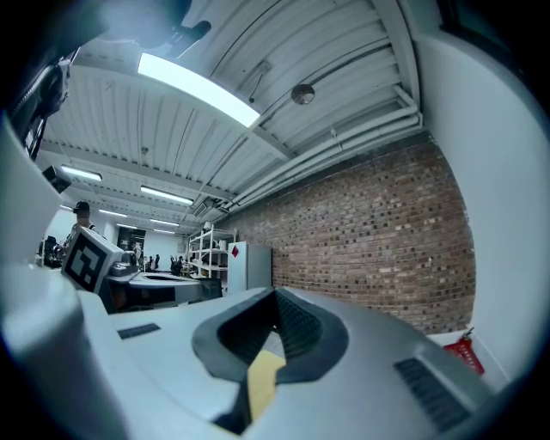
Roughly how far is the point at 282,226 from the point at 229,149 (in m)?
1.466

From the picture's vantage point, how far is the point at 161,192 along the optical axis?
2.091 metres

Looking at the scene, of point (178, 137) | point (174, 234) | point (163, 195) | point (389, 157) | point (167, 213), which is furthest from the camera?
point (174, 234)

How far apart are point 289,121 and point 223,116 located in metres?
0.769

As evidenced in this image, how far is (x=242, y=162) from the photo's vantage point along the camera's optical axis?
6.800ft

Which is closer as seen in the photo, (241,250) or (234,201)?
(241,250)

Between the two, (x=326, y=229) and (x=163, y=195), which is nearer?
(x=326, y=229)

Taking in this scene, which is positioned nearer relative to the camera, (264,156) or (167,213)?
(264,156)

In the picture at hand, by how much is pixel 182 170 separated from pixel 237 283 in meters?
2.255

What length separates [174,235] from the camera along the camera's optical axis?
4818 millimetres

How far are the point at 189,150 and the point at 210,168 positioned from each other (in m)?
0.510

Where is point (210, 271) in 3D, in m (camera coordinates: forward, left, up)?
(2.356, 1.339, -1.014)

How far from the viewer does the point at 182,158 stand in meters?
1.771

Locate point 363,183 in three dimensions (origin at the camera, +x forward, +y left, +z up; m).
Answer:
(1.323, -1.030, 0.443)

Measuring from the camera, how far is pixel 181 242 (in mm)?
4957

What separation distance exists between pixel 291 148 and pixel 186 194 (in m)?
2.846

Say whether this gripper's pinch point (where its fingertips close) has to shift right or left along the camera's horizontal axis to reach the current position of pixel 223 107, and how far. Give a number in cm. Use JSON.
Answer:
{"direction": "left", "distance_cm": 46.0}

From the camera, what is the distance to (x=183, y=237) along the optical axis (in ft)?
16.587

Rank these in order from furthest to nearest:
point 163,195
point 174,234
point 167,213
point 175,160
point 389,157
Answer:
point 174,234 > point 167,213 > point 163,195 > point 175,160 > point 389,157

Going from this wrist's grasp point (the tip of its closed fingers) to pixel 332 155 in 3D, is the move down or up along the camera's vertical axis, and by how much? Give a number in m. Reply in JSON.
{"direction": "up", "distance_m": 0.847}

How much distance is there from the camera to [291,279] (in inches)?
69.53

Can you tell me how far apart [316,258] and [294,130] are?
1.693 meters

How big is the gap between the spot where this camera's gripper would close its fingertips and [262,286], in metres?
1.930

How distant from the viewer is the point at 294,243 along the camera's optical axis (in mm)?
1860

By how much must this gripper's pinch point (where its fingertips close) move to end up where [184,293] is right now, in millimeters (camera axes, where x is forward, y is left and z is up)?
(25, 110, -40)

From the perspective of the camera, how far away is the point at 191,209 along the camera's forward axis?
3692 millimetres

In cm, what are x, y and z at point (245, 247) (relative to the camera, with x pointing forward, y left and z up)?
(171.1, 42.1, -36.6)
